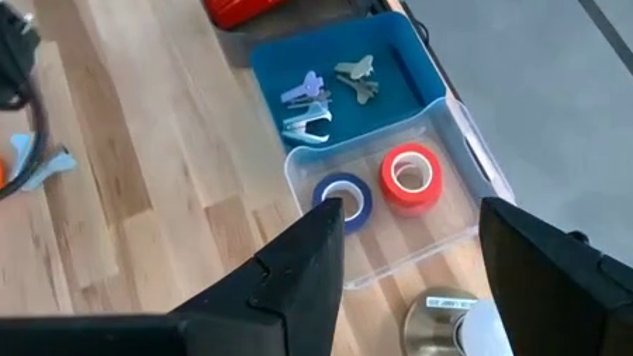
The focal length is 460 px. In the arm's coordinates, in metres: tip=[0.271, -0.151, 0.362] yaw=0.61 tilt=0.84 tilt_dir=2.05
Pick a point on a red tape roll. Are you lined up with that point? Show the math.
Red tape roll: pixel (410, 159)
Where the gripper would land if it went straight down: (330, 326)
Gap right in the image ≈ 0.071 m
Gap up in the image ≈ 0.160 m
Image right, in the arm's axes = (cos(yaw), sin(yaw)) = (cos(0.61), sin(0.61)) = (0.820, 0.573)
Image up, in the arm's axes = (-sin(yaw), cos(yaw)) = (-0.573, 0.820)
Move = gap right * image right + gap up * image up = 0.071 * (0.820, 0.573) + 0.160 * (-0.573, 0.820) = (-0.033, 0.172) m
Target = tip + move = (0.271, -0.151) + (-0.033, 0.172) = (0.238, 0.021) m
Length of the move = sqrt((-0.033)^2 + 0.172^2) = 0.175 m
Lined up (within 0.02 m)? 0.175 >= 0.02, so no
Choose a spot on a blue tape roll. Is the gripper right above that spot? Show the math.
Blue tape roll: pixel (336, 183)
Where the gripper would land if it went straight down: (330, 326)
Gap right in the image ≈ -0.003 m
Gap up in the image ≈ 0.136 m
Image right, in the arm's axes = (cos(yaw), sin(yaw)) = (cos(0.61), sin(0.61)) = (0.820, 0.573)
Image up, in the arm's axes = (-sin(yaw), cos(yaw)) = (-0.573, 0.820)
Move = gap right * image right + gap up * image up = -0.003 * (0.820, 0.573) + 0.136 * (-0.573, 0.820) = (-0.080, 0.110) m
Target = tip + move = (0.271, -0.151) + (-0.080, 0.110) = (0.191, -0.041) m
Length of the move = sqrt((-0.080)^2 + 0.110^2) = 0.136 m
Lined up (within 0.02 m)? 0.136 >= 0.02, so no
